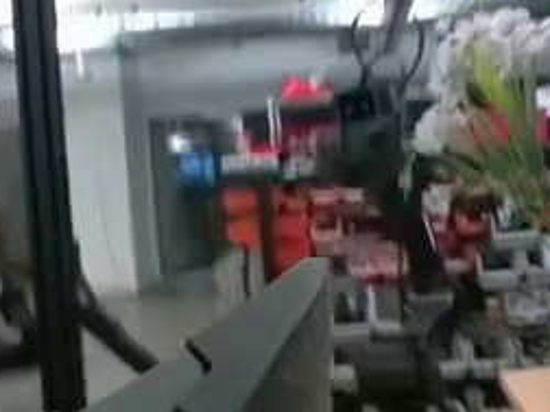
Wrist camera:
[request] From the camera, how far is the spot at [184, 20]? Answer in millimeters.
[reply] approx. 5177 mm
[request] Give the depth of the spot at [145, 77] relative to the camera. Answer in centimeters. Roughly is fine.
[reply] approx. 524 cm
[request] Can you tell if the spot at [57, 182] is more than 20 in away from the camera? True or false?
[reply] true
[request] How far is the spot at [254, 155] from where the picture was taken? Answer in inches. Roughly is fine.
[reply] approx. 114 in
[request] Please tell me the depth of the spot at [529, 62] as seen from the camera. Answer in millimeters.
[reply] approx. 563 mm
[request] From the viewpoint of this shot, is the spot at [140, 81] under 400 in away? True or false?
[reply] true
